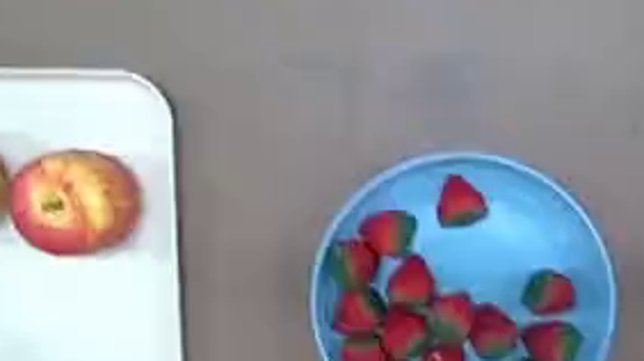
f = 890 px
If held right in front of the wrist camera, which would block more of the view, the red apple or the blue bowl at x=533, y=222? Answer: the blue bowl
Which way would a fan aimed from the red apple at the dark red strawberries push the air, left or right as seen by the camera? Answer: right
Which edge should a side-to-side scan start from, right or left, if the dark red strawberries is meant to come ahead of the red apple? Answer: right
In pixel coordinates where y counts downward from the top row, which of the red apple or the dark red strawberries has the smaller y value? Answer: the red apple
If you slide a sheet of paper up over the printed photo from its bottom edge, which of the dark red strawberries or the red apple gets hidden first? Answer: the dark red strawberries
